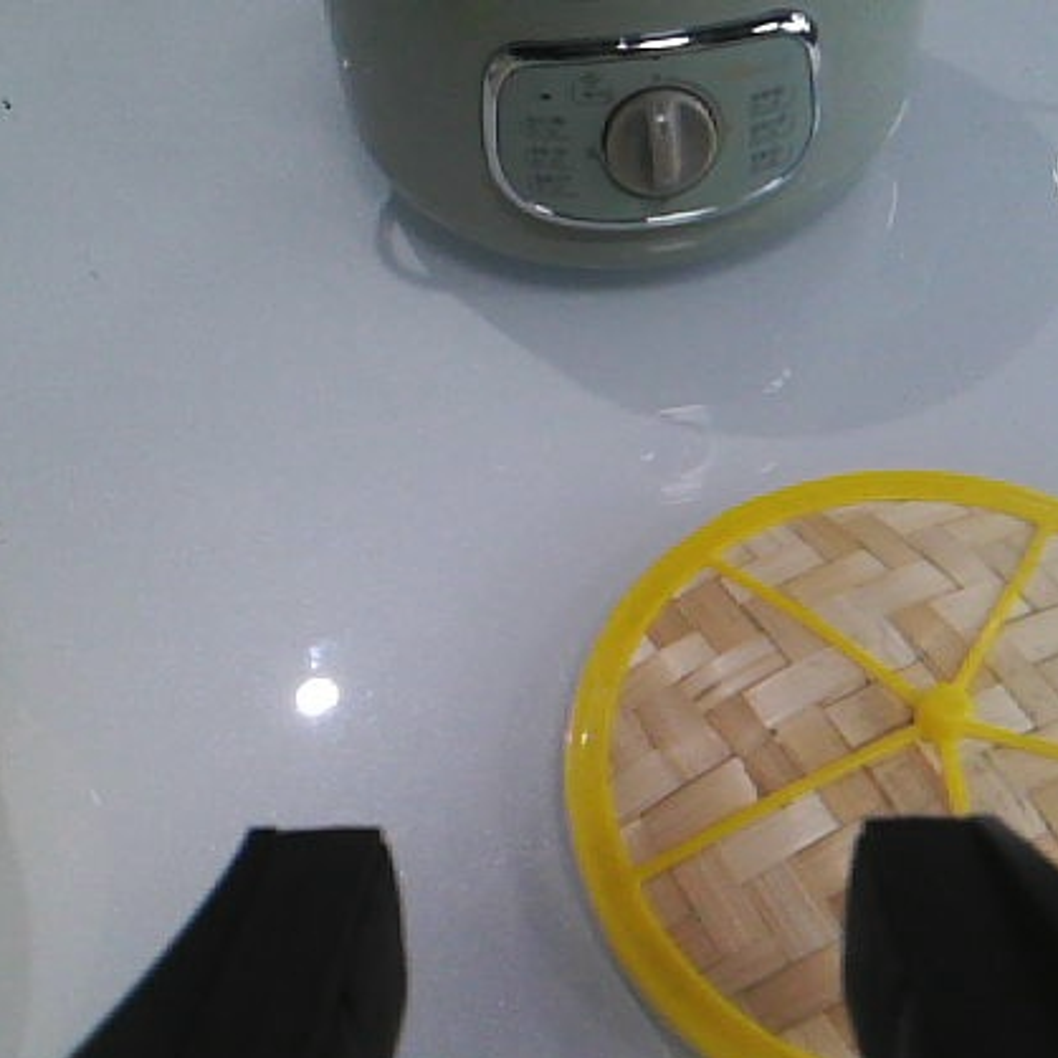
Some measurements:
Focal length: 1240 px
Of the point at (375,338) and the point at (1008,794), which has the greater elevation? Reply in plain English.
The one that's higher is the point at (1008,794).
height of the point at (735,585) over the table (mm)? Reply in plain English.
Relative to the table, the height of the point at (735,585) is 26 mm.
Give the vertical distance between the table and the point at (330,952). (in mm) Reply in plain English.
The point at (330,952) is 287 mm above the table.
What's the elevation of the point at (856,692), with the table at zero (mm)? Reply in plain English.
Measured up from the table, the point at (856,692) is at 38 mm.
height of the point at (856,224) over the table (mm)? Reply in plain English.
Measured up from the table, the point at (856,224) is at 0 mm.
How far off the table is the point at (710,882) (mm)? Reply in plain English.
Relative to the table, the height of the point at (710,882) is 27 mm.
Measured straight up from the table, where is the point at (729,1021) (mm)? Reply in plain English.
Relative to the table, the height of the point at (729,1021) is 22 mm.
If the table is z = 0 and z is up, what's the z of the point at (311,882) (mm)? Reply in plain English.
Measured up from the table, the point at (311,882) is at 281 mm.
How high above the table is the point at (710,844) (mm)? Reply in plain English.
The point at (710,844) is 29 mm above the table.
